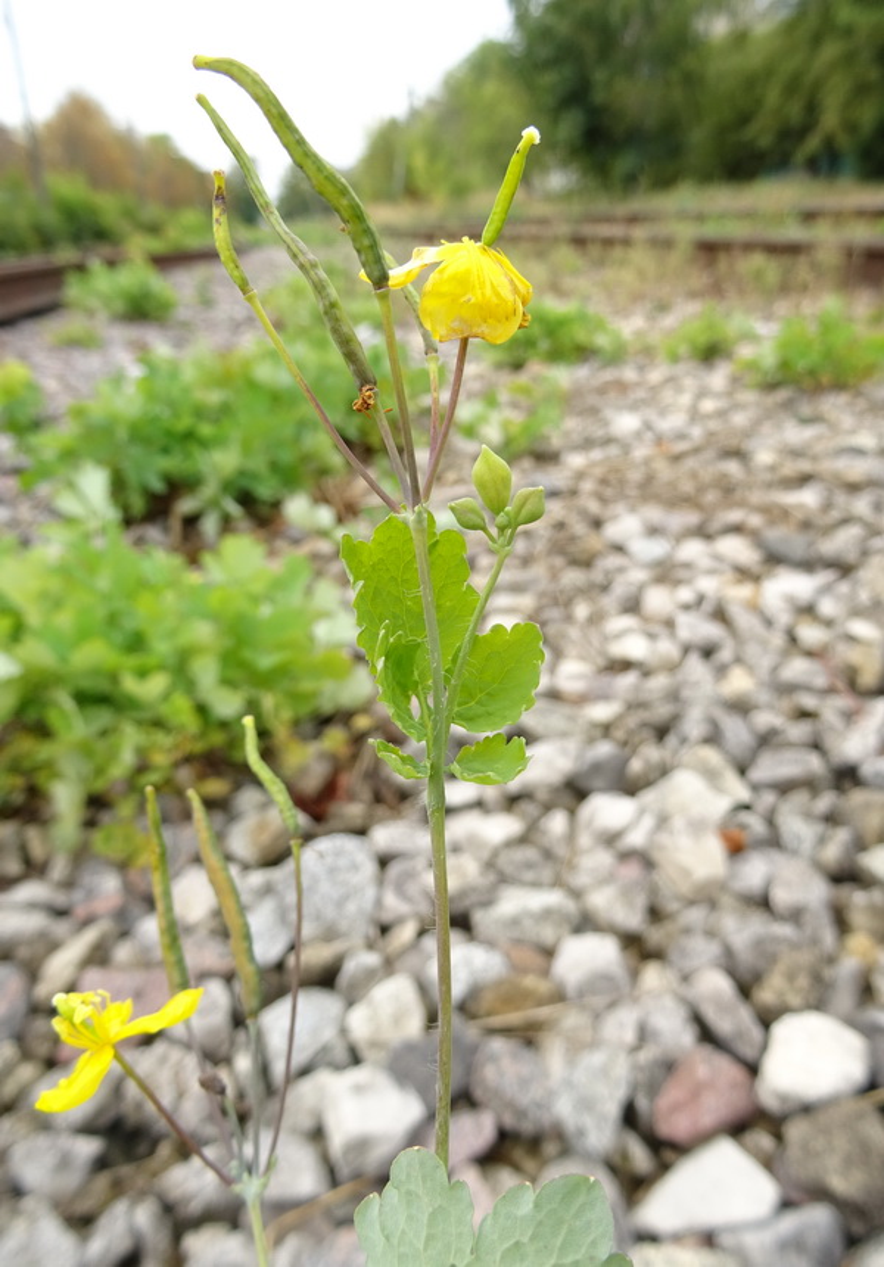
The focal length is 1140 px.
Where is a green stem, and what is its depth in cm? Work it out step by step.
Position in the image: (435, 818)
Endpoints: (423, 506), (447, 1166)
Size in pixels = √((447 − 423)² + (1166 − 506)²) = 660 px
True size ≈ 8.6 cm
Distance = focal length × true size ÷ size in pixels = 1140 × 8.6 ÷ 660 = 14.9 cm
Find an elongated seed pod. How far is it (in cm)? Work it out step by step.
Position in the image: (299, 260)
Endpoints: (199, 97), (373, 383)
Size in pixels = √((373 − 199)² + (383 − 97)²) = 335 px
True size ≈ 4.0 cm
Distance = focal length × true size ÷ size in pixels = 1140 × 4.0 ÷ 335 = 13.6 cm
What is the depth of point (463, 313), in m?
0.14
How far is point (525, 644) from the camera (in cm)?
16.3
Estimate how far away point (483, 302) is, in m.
0.14
